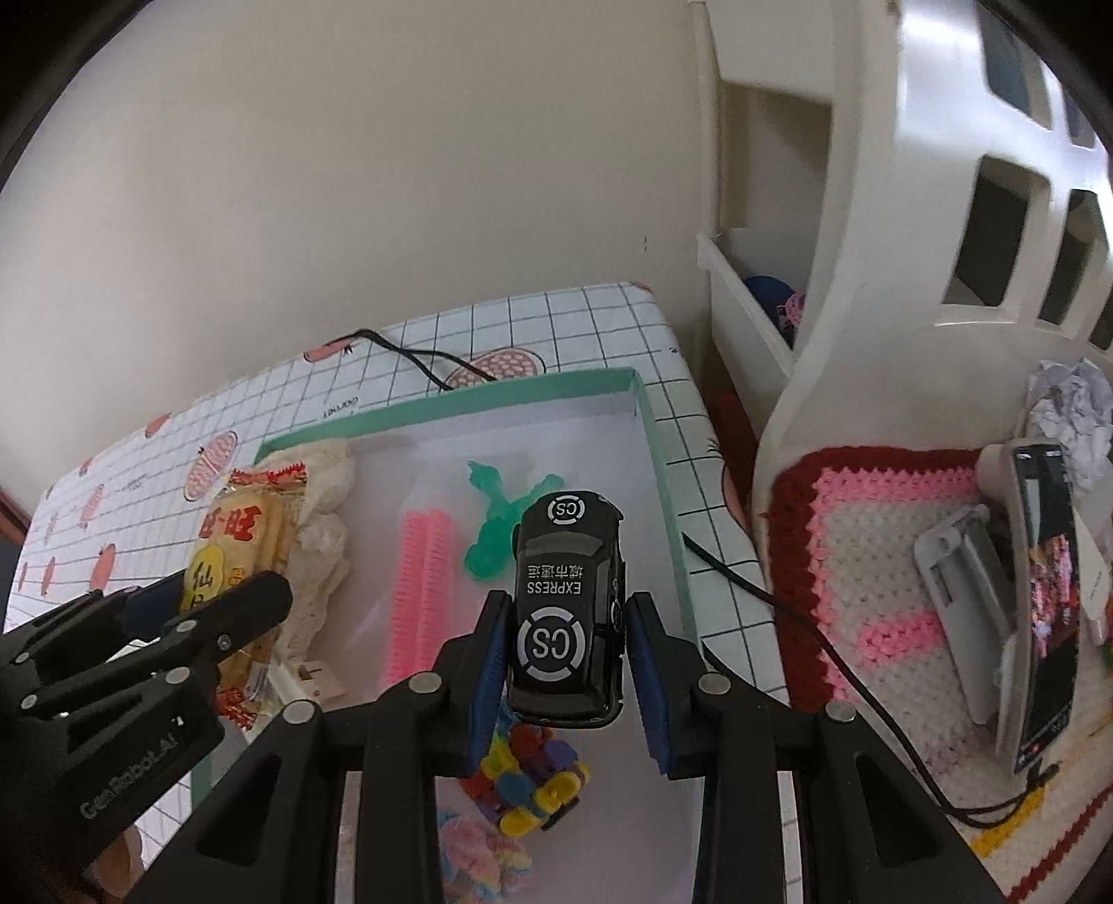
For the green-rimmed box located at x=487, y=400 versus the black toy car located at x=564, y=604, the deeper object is the green-rimmed box.
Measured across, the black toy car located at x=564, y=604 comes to 29 mm.
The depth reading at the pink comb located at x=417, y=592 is 159 mm.
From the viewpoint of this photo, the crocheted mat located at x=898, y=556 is 163 mm away.
